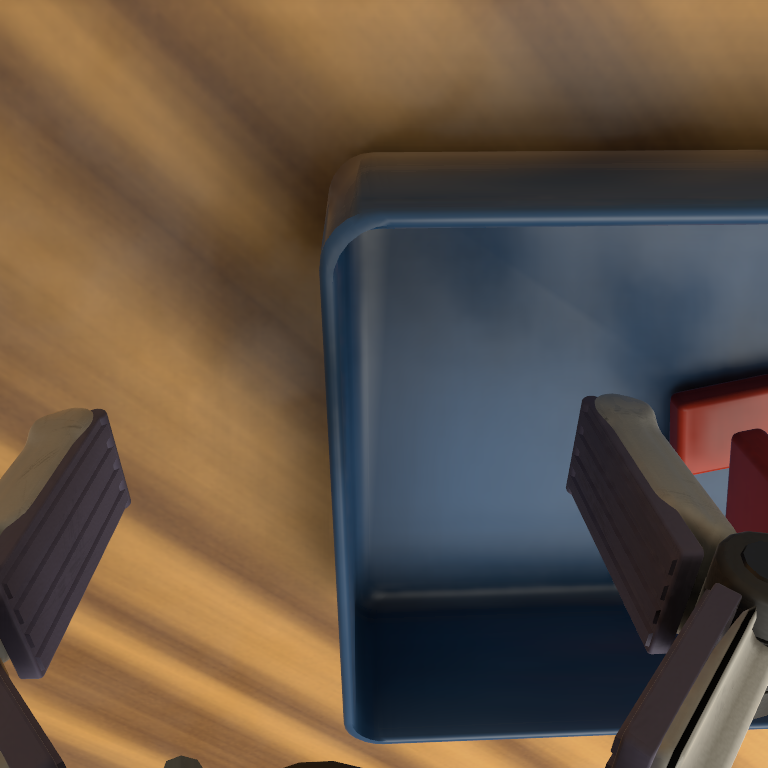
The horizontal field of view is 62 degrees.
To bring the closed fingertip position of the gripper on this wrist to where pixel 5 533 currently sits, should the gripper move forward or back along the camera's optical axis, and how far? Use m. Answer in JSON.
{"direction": "back", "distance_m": 0.038}

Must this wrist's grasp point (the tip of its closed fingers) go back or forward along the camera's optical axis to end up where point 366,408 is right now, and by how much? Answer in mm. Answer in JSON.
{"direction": "forward", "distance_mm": 39}

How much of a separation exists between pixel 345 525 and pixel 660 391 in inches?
3.88

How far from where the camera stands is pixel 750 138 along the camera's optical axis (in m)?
0.145

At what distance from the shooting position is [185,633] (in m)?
0.225

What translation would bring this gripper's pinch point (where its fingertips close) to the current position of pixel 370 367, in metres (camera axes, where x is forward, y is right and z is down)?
(0.033, 0.004, -0.018)

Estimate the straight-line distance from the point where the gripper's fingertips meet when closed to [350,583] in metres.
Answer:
0.039

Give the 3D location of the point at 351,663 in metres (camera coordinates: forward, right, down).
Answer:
(0.159, -0.008, 0.070)

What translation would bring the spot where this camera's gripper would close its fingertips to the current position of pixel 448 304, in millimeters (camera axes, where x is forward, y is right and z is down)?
(24, 24, -34)

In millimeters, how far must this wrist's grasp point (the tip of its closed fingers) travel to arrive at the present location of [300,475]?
59

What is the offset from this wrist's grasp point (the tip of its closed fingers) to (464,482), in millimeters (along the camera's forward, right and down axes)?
(54, 32, 16)

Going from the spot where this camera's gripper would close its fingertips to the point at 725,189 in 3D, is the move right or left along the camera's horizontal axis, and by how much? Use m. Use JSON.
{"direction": "right", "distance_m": 0.067}

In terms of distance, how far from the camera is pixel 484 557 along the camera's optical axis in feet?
0.679

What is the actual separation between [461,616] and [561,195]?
150 millimetres

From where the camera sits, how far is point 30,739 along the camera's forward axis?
7.0 centimetres

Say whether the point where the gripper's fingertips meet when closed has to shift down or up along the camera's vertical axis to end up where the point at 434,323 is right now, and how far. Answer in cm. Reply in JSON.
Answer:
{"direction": "up", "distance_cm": 2.9}

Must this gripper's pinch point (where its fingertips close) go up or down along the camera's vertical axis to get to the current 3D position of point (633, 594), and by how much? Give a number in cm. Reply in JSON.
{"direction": "down", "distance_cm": 2.3}

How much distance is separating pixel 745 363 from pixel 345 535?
0.119 metres

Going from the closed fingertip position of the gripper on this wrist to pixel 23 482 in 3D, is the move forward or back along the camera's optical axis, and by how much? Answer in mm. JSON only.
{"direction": "back", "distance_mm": 29}

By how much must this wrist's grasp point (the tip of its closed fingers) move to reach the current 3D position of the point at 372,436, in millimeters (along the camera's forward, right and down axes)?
(44, 4, 1)
